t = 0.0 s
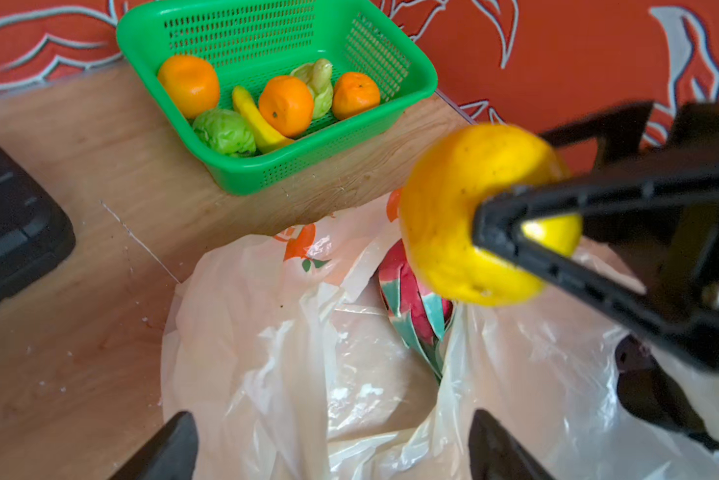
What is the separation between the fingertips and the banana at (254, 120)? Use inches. 15.9in
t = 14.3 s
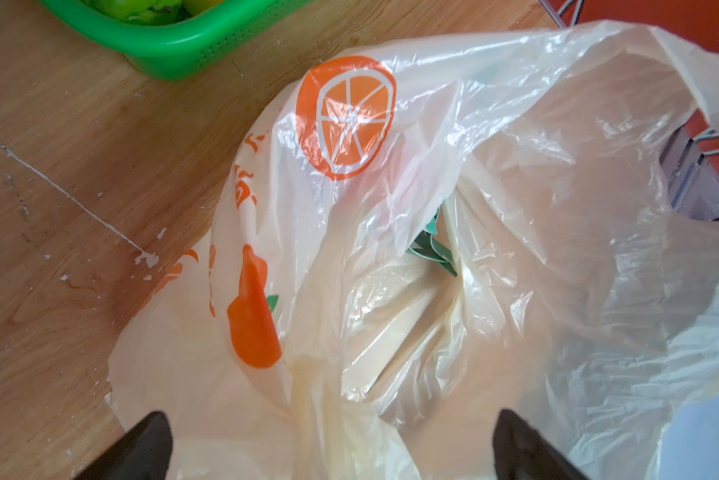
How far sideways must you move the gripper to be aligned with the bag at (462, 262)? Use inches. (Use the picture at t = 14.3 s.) 4.4in right
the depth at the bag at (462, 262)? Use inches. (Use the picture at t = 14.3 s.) 10.7in
